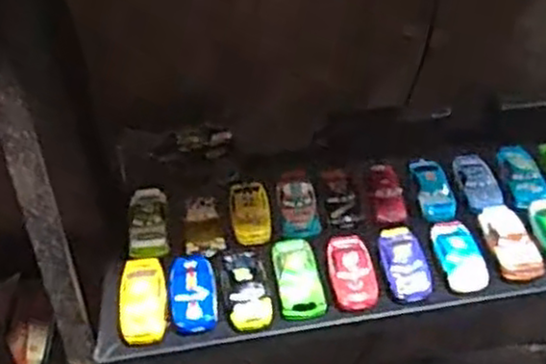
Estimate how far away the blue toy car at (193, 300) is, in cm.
60.7
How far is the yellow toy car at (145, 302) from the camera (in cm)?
60.0
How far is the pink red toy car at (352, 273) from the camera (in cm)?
62.6
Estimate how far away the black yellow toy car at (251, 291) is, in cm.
60.8
